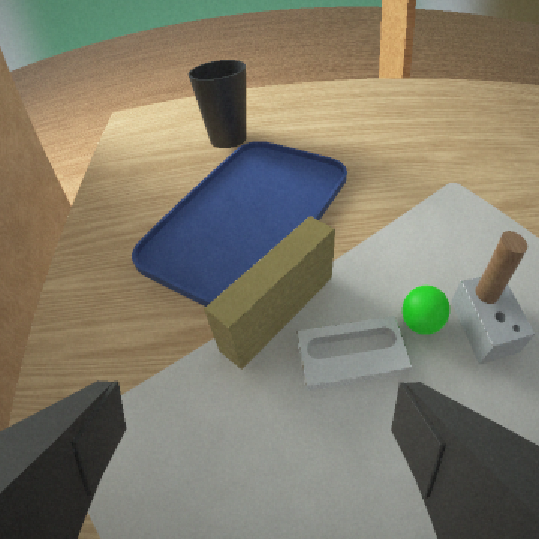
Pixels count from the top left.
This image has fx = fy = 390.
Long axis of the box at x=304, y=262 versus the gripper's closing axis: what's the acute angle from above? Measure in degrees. 48
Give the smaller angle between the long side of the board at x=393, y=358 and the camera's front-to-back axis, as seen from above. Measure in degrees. 89
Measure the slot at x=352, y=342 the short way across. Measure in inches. 0.8
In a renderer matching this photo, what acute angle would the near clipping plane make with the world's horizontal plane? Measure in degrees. 41
